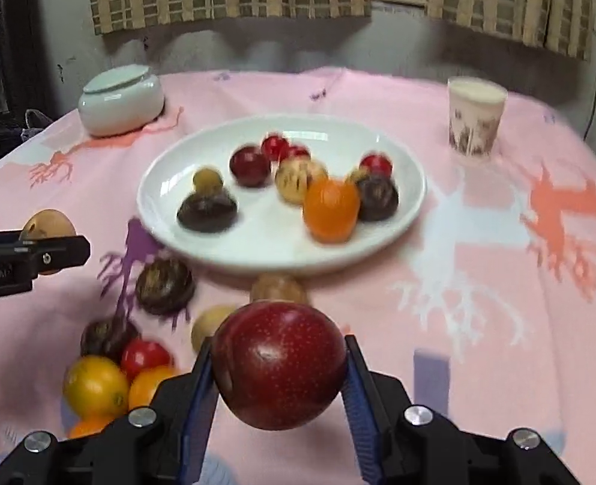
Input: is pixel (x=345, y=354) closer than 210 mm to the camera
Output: Yes.
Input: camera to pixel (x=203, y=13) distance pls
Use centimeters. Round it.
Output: That's 96 cm.
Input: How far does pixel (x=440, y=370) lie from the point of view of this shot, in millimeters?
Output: It's roughly 200 mm from the lens.
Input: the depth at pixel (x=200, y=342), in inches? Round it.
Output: It's 8 in away.
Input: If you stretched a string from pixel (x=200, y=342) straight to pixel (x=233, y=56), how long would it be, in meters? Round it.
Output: Roughly 1.09 m.
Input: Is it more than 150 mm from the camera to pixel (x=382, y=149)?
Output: Yes.
